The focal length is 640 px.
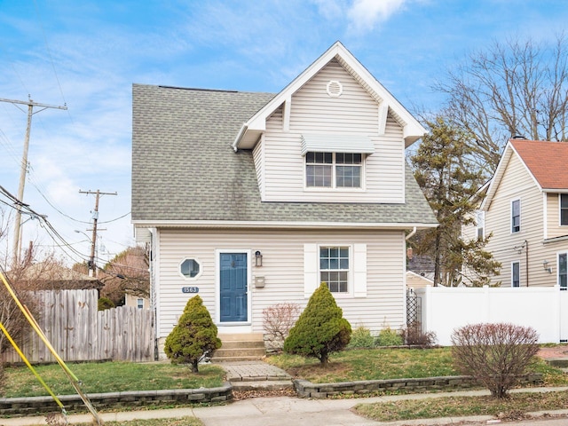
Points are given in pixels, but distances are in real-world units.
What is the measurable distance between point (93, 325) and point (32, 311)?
4.71ft

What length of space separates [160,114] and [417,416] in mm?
12675

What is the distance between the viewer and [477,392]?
1132 centimetres

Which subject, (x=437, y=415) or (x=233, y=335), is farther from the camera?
(x=233, y=335)

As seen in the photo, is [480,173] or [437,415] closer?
[437,415]

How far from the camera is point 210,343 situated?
12.6 metres

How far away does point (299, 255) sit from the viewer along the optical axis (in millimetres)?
17062

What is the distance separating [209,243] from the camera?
1647 cm

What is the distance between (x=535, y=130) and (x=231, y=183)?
25016 millimetres

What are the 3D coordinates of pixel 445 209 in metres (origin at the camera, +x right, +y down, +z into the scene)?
(5.85, -0.11, 23.36)

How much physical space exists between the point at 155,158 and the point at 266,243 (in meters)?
3.86

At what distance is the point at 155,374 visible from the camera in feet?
40.6

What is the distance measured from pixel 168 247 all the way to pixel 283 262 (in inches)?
119

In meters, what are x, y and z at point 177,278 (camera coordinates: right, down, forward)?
(-2.67, 1.64, 16.17)

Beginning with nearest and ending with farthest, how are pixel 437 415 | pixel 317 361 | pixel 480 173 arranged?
1. pixel 437 415
2. pixel 317 361
3. pixel 480 173

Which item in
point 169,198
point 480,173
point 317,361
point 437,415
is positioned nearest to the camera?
point 437,415

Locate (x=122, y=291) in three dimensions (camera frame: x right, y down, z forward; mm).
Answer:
(-11839, 5741, 47031)

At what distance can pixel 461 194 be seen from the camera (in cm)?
2352

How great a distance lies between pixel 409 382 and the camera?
1161cm

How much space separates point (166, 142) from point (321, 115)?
443 cm

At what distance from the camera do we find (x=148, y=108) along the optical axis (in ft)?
63.6

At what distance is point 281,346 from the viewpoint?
53.8ft

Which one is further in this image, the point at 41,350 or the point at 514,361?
the point at 41,350
